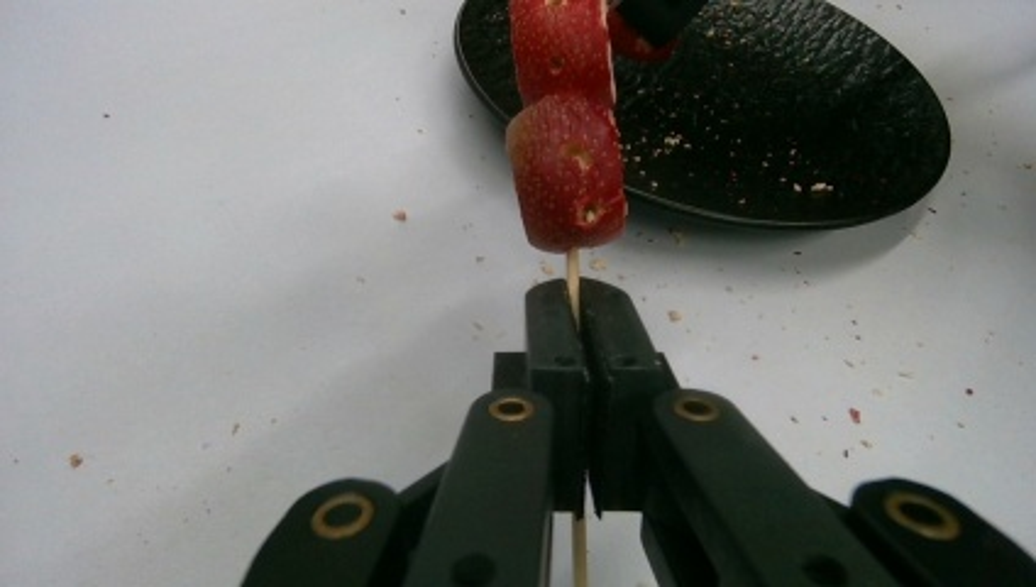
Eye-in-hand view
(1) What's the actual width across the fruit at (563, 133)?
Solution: I'd estimate 0.7 inches.
